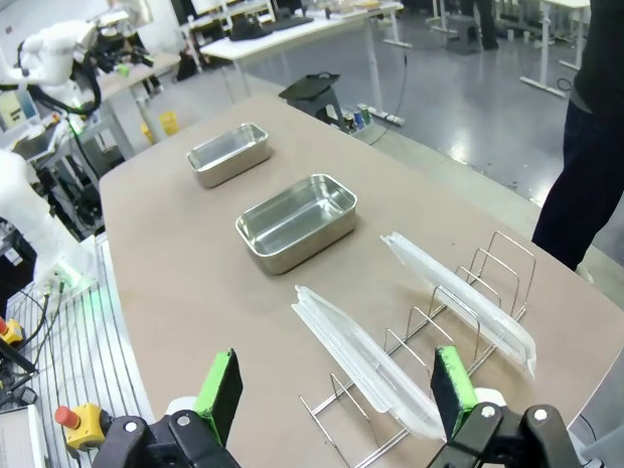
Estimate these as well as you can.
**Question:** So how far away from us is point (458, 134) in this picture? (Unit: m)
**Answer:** Maybe 2.354 meters.

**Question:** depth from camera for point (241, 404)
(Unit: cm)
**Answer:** It's 42.3 centimeters away.

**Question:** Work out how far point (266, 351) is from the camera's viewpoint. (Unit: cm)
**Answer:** 47.3 centimeters, roughly.

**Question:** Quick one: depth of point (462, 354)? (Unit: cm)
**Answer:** Estimated at 40.3 centimeters.

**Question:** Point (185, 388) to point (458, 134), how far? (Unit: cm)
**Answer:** Around 242.9 centimeters, point to point.

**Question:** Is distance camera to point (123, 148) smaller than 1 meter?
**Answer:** No

